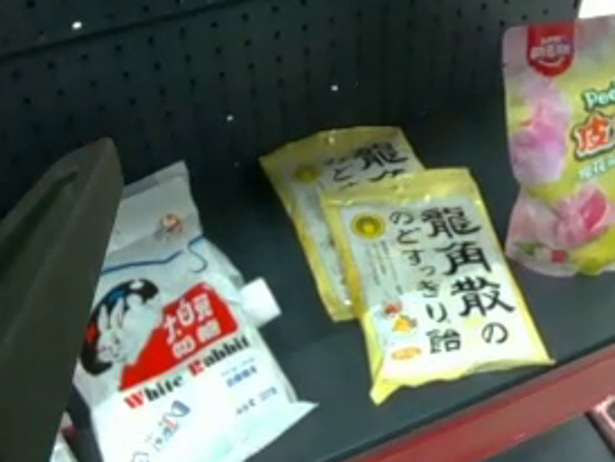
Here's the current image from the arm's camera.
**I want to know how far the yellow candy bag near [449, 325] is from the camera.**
approximately 21.0in

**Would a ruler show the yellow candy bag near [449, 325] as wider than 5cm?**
yes

